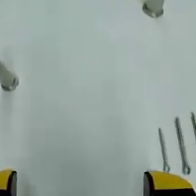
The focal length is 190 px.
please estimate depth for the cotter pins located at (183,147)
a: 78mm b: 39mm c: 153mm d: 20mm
c

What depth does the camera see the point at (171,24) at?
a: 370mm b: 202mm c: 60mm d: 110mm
b

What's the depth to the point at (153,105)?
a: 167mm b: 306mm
a

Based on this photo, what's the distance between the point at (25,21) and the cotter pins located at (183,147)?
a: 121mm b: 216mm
b

